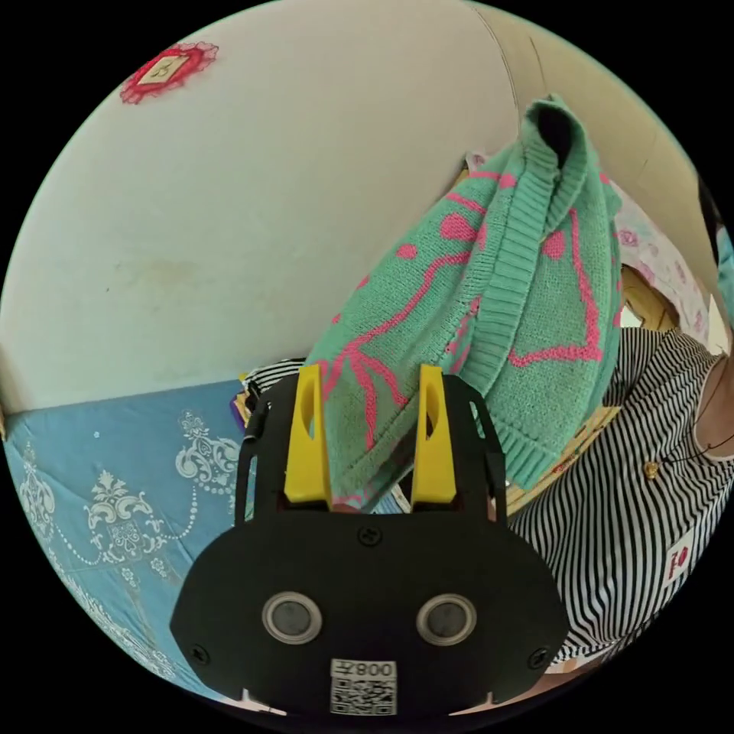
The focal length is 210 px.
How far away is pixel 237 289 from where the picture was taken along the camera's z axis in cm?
64.2

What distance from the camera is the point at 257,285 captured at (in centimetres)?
69.2

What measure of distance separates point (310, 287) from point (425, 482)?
0.955 m

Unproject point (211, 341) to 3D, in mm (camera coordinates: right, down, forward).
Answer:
(-615, -127, 689)

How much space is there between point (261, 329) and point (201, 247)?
431mm

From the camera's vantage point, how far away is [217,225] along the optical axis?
0.447 metres

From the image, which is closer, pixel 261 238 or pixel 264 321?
pixel 261 238

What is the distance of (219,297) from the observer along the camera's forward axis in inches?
23.91

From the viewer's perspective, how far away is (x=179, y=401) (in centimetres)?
63.2

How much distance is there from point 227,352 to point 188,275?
1.227 ft

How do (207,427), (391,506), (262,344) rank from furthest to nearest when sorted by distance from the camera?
(262,344) > (207,427) > (391,506)

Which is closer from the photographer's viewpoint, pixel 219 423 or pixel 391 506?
pixel 391 506

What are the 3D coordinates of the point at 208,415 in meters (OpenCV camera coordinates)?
(-0.631, 0.160, 0.684)

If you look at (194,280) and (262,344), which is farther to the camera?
(262,344)

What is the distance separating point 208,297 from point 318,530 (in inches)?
31.93

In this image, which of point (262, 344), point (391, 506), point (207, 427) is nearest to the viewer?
point (391, 506)

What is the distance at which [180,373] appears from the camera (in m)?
0.647

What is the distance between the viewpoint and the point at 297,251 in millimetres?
710

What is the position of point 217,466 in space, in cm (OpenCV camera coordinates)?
(-51.1, 30.6, 56.9)

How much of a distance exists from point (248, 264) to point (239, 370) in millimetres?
490

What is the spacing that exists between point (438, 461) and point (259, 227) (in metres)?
0.796

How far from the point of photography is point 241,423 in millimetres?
739

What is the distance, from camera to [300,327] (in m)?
1.001
